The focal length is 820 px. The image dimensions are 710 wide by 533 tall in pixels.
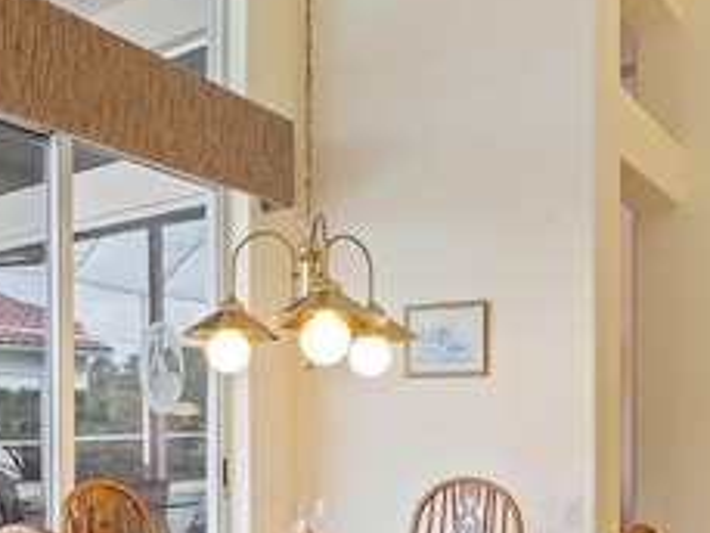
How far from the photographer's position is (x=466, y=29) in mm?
4040

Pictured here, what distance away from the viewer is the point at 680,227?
471 cm

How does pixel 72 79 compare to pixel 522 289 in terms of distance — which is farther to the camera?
pixel 522 289

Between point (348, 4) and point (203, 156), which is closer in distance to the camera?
point (203, 156)

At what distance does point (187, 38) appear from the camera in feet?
13.7

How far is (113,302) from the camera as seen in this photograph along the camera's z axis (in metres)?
3.67

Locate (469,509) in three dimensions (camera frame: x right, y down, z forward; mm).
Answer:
(448, 976, 3148)

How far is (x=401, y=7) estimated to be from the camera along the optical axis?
4262 mm

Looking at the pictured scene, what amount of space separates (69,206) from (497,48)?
2004mm

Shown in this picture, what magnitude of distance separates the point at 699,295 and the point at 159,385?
114 inches

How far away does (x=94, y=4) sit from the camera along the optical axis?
3707mm

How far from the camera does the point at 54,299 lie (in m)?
3.20

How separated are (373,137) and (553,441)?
1731 millimetres

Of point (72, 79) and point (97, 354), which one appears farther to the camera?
point (97, 354)

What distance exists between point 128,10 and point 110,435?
191 centimetres

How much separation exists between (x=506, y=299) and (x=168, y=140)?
1593 mm

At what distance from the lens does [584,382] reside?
3429 millimetres

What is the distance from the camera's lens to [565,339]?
11.5 feet

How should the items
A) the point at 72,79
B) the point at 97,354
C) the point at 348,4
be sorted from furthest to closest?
1. the point at 348,4
2. the point at 97,354
3. the point at 72,79

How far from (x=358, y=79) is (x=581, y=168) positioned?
1.30 meters

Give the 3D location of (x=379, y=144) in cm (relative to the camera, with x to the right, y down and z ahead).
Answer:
(10, -56, 420)

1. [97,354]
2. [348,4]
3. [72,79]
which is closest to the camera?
[72,79]

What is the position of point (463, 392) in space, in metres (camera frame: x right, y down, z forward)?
(0.49, 0.60, 3.73)
